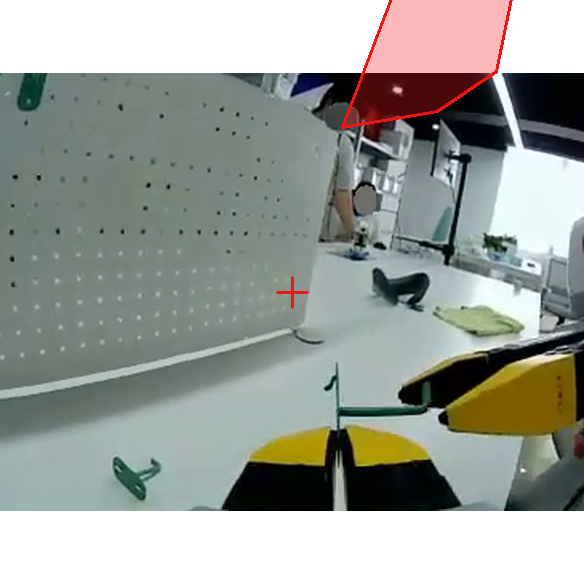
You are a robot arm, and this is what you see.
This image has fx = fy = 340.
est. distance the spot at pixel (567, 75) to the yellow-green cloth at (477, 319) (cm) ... 374.6
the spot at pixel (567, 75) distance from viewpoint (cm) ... 219.9
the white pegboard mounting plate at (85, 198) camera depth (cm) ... 28.9
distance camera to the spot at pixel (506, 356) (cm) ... 14.7
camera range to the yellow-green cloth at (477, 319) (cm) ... 82.7
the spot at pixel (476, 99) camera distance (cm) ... 378.4
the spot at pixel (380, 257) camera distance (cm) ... 172.5
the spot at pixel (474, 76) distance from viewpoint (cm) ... 317.3
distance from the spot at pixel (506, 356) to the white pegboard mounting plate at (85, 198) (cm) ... 37.3
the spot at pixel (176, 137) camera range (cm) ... 33.9
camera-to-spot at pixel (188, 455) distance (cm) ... 28.3
